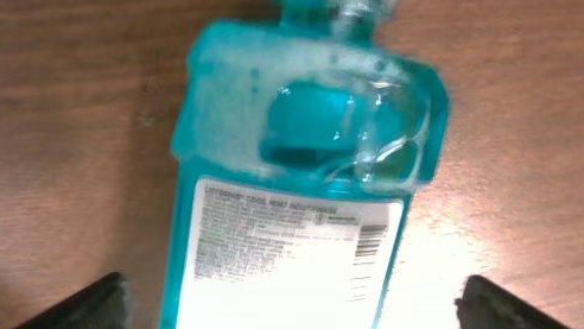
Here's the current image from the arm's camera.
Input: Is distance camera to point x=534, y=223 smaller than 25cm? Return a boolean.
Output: true
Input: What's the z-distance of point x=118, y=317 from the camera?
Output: approximately 9.0cm
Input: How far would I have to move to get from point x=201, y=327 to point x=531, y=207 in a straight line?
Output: approximately 13.1cm
